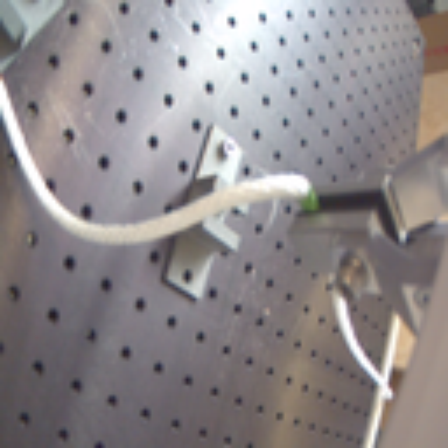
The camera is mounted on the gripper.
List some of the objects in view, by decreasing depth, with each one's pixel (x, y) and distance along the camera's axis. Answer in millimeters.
1. cardboard box: [435, 29]; 1087 mm
2. metal bracket: [194, 250]; 242 mm

